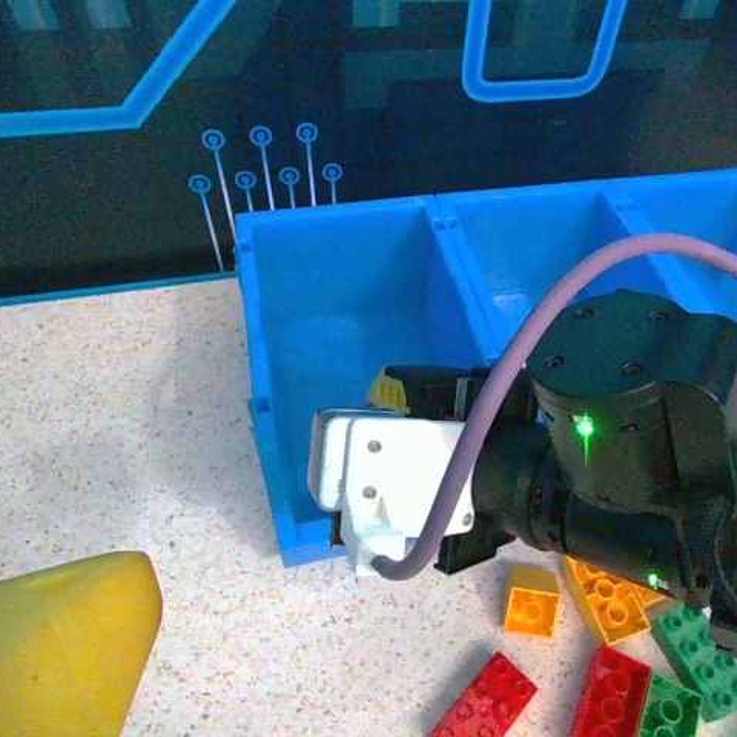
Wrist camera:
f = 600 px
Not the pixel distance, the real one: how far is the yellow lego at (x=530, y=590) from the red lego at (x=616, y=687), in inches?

2.9 in

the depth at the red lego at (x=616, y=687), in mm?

357 mm

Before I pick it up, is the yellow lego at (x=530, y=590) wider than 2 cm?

yes

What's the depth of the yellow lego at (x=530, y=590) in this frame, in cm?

37.4 cm

